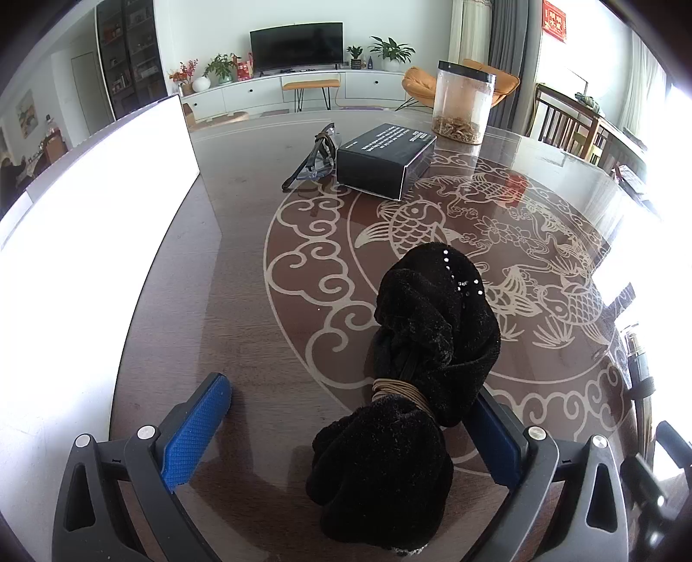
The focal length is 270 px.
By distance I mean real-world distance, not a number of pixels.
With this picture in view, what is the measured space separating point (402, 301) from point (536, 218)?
0.21 m

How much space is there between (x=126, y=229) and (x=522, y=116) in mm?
2755

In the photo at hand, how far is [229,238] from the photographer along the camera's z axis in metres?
0.18

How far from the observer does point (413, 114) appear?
0.39 metres

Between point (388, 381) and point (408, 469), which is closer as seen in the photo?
point (408, 469)

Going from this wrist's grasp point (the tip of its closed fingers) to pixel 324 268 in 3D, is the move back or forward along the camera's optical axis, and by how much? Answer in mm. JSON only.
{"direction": "forward", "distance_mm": 28}

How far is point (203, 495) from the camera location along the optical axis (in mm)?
82

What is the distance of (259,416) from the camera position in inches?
4.21

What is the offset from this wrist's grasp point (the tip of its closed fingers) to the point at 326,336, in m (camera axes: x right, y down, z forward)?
(-0.006, -0.016, 0.001)

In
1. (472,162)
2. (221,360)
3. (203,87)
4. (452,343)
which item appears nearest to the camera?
(452,343)

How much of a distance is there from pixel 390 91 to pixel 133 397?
9.448ft

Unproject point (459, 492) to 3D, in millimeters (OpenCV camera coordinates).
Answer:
(51, 84, 84)

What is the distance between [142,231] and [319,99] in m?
2.66

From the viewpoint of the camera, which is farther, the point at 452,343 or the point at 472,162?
the point at 472,162

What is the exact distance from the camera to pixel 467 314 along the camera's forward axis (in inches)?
3.96

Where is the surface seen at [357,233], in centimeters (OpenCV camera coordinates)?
(1.2, -4.3, 17.7)

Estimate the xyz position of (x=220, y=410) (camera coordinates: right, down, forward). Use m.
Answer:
(-0.050, 0.048, 0.098)

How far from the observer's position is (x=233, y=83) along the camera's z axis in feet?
5.93

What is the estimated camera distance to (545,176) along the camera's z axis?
27.4 centimetres

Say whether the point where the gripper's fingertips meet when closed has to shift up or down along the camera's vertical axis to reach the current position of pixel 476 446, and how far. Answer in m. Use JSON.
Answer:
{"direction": "down", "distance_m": 0.023}

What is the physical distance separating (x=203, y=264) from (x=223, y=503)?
144mm

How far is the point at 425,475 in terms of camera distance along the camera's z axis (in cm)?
6.3

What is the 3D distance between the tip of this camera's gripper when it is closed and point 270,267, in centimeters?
7.4

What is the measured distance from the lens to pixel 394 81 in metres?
1.92

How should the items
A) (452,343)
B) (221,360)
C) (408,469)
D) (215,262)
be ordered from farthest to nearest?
(215,262) > (221,360) > (452,343) > (408,469)

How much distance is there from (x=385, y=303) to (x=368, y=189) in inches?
5.13

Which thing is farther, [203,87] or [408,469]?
[203,87]
